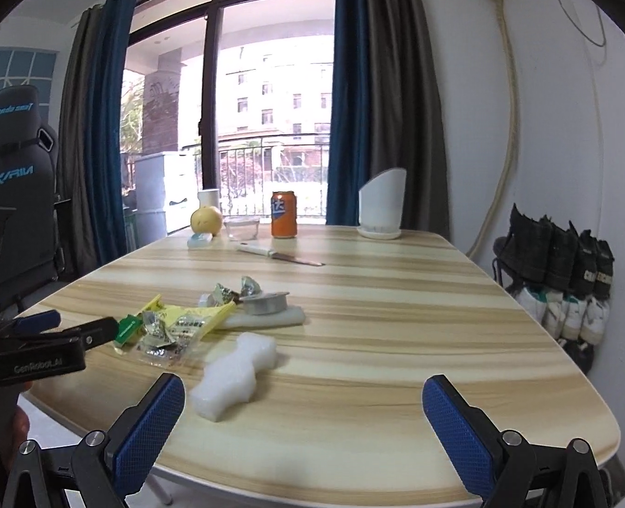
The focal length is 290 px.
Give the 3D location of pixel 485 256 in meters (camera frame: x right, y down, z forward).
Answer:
(0.970, -0.017, 1.395)

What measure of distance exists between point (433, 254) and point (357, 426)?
491 millimetres

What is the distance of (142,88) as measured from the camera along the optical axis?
1.609 metres

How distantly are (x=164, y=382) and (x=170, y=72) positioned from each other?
2247mm

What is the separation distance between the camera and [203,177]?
166.9 cm

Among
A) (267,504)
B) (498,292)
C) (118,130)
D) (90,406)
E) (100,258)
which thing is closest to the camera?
(267,504)

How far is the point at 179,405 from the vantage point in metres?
0.091

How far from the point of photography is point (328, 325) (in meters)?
0.295

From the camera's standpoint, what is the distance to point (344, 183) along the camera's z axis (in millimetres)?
1385

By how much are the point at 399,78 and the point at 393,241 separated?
3.317 feet

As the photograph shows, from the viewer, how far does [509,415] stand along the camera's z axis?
15.4 centimetres

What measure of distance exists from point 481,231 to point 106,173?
7.833 ft

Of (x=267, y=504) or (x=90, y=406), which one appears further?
(x=90, y=406)

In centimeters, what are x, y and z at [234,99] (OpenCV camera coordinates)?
(-49.8, -102.9, 163.6)

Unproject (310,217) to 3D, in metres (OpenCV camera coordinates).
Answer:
(-0.011, -0.263, 2.072)

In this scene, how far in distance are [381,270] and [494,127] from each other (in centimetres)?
135.3

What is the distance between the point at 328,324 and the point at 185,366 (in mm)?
152

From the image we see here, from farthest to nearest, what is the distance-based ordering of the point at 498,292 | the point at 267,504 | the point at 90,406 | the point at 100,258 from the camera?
the point at 100,258
the point at 498,292
the point at 90,406
the point at 267,504

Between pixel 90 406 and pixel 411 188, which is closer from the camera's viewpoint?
pixel 90 406

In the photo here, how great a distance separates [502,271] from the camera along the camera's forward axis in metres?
0.689

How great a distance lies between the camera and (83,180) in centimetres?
154.0

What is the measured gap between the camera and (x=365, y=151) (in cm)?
126.8

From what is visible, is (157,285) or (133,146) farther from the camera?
(133,146)
